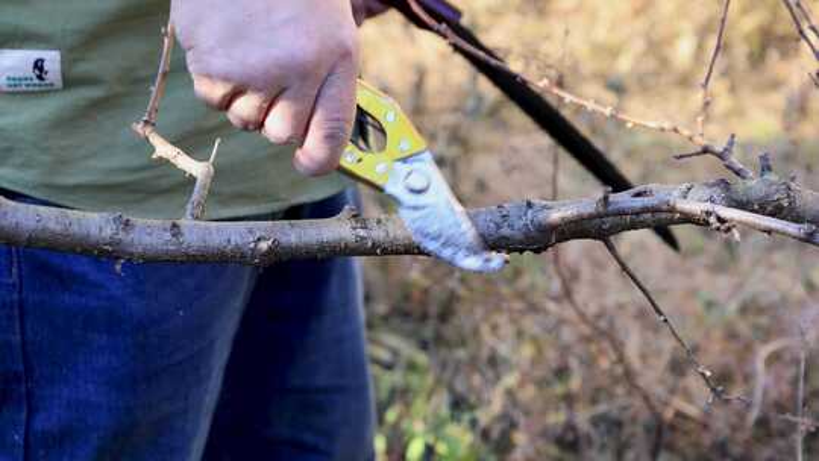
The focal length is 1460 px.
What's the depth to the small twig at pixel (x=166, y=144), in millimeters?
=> 800 mm.
